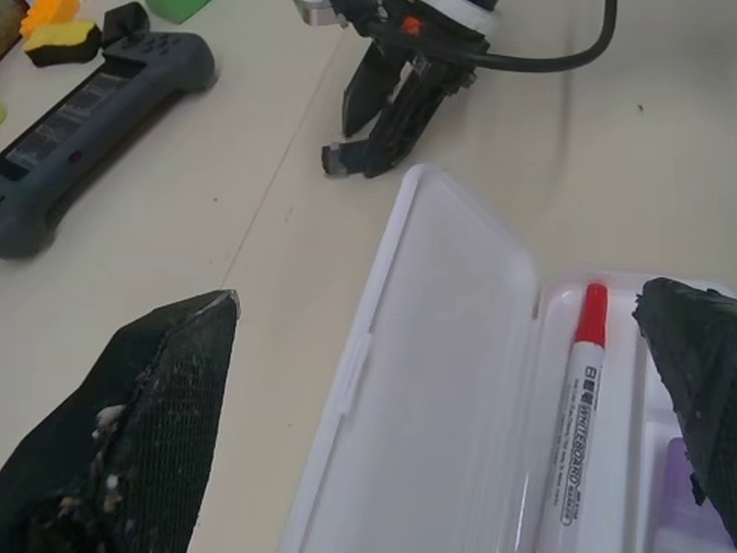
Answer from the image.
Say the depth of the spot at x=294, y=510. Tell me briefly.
Roughly 172 millimeters.
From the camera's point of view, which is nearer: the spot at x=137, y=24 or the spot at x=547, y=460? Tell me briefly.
The spot at x=547, y=460 is closer to the camera.
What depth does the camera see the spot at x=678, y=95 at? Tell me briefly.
Looks like 329 millimeters.
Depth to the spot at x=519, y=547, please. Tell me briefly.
The spot at x=519, y=547 sits about 233 millimeters away.
